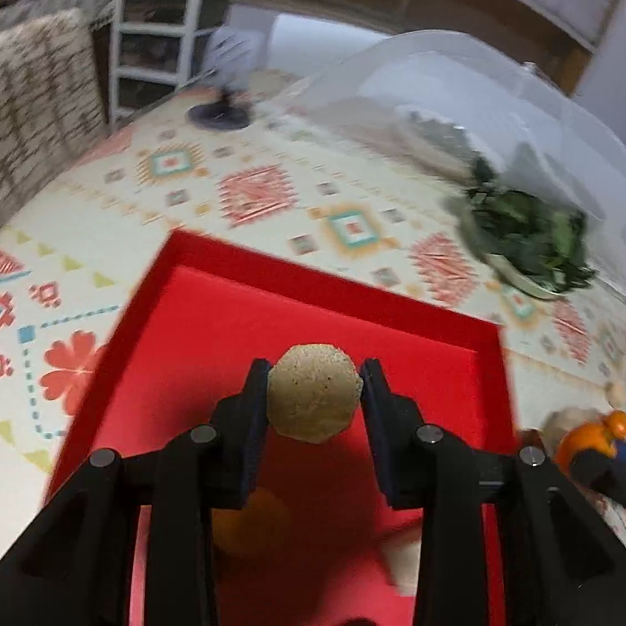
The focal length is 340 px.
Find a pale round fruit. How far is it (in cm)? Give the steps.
Location: (314, 385)
Edges: (268, 381), (358, 403)
Apparent size = sqrt((358 - 268)^2 + (403 - 381)^2) = 93 px
Actual size ≈ 3.0 cm
Depth = focal length * actual size / apparent size = 340 * 3.0 / 93 = 11.0 cm
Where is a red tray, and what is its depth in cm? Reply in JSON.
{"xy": [212, 305], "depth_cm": 20.7}
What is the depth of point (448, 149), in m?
0.40
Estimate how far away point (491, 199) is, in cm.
32.7
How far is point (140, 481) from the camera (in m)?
0.07
